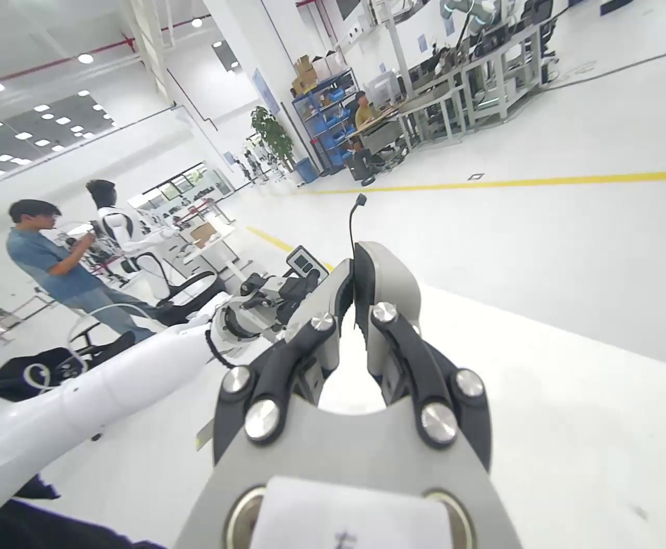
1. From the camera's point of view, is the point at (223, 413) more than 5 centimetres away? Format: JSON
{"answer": true}
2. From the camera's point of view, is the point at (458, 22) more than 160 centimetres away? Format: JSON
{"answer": true}
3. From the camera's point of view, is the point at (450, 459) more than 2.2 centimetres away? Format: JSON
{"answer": true}
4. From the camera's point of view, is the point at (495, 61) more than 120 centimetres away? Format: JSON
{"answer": true}
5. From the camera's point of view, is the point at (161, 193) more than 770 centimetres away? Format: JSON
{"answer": false}
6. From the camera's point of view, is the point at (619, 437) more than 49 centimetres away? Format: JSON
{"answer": false}
